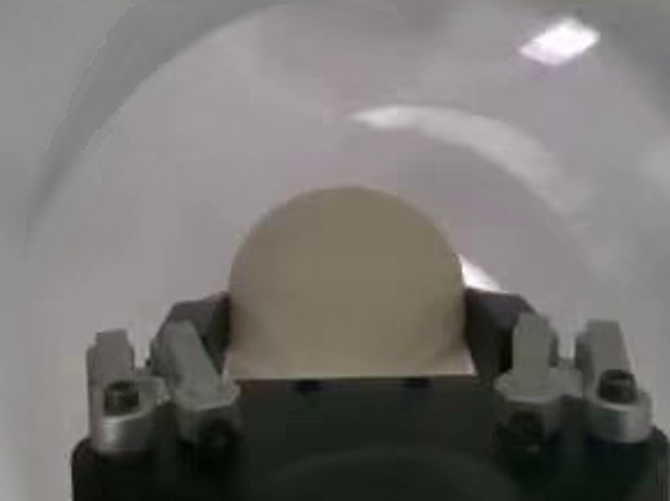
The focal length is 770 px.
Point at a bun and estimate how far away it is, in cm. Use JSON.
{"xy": [347, 278], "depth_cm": 22.9}
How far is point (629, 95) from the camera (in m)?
0.33
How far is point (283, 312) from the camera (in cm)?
22.8
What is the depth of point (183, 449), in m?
0.14
